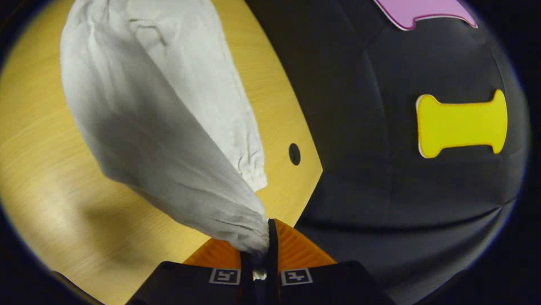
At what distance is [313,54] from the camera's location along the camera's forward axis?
1.148 ft

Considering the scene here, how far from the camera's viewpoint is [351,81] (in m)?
0.336

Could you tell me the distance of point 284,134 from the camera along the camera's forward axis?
1.218 feet

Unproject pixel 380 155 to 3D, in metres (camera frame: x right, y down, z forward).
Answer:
(0.265, 0.011, 0.382)

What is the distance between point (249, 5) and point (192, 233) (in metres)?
0.606

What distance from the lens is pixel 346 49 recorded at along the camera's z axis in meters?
0.300

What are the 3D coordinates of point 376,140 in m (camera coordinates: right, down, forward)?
(0.247, -0.026, 0.373)

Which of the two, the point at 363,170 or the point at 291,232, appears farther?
the point at 363,170

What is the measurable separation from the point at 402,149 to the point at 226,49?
436 mm

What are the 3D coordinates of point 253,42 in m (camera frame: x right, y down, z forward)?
(-0.035, -0.283, 0.341)

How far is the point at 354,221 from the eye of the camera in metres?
0.522

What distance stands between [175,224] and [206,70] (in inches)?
9.21

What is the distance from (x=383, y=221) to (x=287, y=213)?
0.365m

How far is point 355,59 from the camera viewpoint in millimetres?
302

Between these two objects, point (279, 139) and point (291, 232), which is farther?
point (279, 139)

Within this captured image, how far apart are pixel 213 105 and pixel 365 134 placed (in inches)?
13.31

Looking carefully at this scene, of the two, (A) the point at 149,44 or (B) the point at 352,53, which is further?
(B) the point at 352,53

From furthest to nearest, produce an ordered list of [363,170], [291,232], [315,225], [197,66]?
[315,225] > [363,170] > [197,66] > [291,232]

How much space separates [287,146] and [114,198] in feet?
1.055

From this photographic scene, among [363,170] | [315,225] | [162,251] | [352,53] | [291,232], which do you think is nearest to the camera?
[291,232]

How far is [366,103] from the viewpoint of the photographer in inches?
13.49

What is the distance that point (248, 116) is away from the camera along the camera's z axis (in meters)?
0.278

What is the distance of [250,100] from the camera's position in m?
0.300
